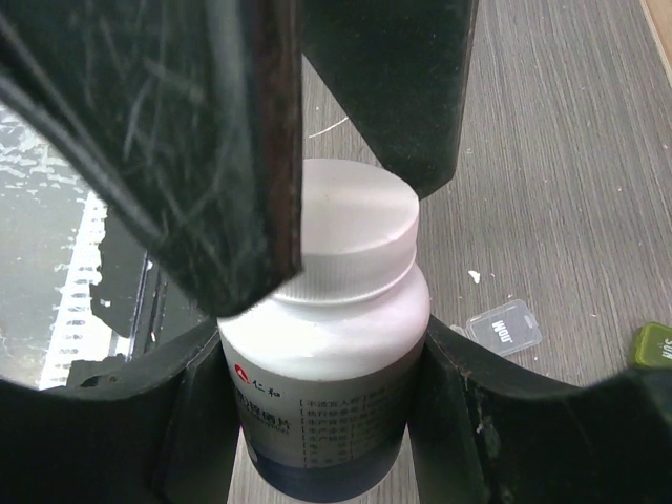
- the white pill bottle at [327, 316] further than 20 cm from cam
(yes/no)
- No
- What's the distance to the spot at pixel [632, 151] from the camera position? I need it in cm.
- Somewhere near 31.8 cm.
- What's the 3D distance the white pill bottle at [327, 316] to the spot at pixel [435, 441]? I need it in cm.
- Close to 3.9 cm.
